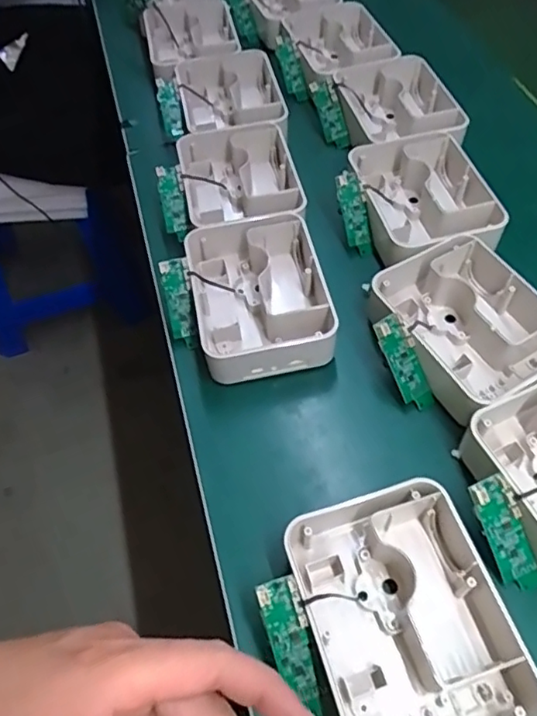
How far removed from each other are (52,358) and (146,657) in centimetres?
113.9

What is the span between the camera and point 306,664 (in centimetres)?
31.5

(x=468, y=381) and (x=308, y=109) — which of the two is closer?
(x=468, y=381)

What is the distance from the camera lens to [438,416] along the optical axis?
1.351 feet

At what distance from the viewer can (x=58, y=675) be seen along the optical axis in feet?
0.71

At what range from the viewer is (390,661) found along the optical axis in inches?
12.99

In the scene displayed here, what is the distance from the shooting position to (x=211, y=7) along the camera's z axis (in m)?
0.66

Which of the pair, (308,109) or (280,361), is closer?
(280,361)

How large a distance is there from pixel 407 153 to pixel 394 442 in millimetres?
265

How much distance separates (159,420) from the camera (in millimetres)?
1225

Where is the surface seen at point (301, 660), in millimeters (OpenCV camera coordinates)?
(18, 159, 315)

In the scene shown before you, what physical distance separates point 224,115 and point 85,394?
820 mm

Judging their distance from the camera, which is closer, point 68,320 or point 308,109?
point 308,109

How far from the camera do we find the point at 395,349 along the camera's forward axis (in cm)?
40.7

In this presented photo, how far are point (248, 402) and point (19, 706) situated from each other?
0.25 metres

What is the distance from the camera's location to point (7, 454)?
125.1cm

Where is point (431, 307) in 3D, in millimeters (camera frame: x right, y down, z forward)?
(126, -39, 450)

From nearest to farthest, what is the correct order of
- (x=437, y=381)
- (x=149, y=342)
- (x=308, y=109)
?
(x=437, y=381) < (x=308, y=109) < (x=149, y=342)

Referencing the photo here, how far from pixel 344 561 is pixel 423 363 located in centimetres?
14.6

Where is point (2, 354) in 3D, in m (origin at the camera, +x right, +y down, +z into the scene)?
(-0.595, -0.007, 1.297)

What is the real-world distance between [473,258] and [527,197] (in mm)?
129

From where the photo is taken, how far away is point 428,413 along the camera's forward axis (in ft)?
1.36

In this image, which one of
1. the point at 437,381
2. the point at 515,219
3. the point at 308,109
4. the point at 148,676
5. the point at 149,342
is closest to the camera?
the point at 148,676
